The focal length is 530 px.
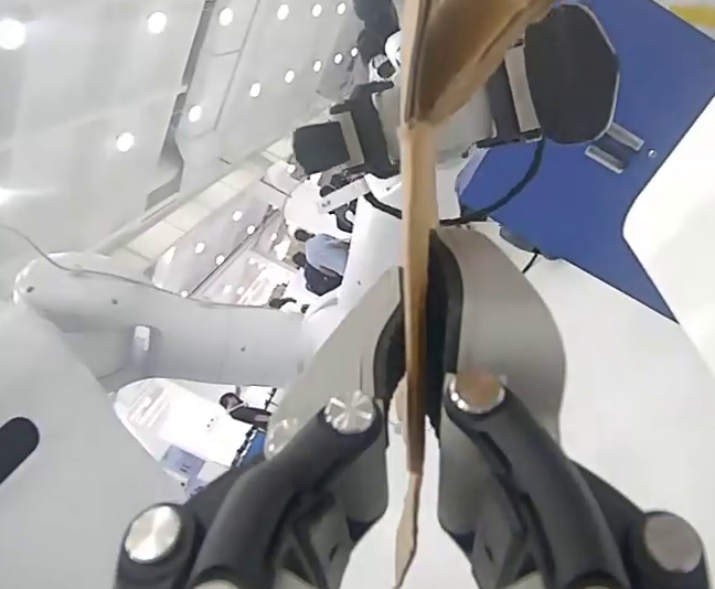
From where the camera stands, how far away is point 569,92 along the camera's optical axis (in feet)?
0.721

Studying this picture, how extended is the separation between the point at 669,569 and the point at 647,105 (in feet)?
4.337

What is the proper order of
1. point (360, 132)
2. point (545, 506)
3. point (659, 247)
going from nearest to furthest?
point (545, 506) → point (360, 132) → point (659, 247)

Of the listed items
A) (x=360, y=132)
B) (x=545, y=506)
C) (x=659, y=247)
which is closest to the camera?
(x=545, y=506)

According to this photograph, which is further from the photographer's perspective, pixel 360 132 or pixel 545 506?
pixel 360 132

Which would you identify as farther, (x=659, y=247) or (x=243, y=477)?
(x=659, y=247)

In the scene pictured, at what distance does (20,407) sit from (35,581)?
100mm

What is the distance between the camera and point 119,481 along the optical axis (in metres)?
0.364

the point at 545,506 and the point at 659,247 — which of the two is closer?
the point at 545,506

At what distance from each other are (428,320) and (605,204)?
131.7cm

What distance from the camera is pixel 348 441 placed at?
0.281 ft

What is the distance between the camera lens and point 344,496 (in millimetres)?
86

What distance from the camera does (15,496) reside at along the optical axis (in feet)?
1.018

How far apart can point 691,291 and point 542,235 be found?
89.4 centimetres

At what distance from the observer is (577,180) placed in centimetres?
124.8

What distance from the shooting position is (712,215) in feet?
1.594

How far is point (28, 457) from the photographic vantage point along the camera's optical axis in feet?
1.071

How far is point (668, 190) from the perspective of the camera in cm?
58.4

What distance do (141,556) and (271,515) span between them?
0.058 feet

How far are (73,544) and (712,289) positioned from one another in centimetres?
51.4

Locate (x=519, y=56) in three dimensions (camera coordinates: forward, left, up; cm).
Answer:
(22.7, -7.5, 10.7)

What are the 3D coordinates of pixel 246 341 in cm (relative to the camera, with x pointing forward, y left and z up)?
(56.8, 11.0, -4.9)

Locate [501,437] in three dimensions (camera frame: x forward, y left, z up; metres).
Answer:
(0.082, -0.023, -0.022)
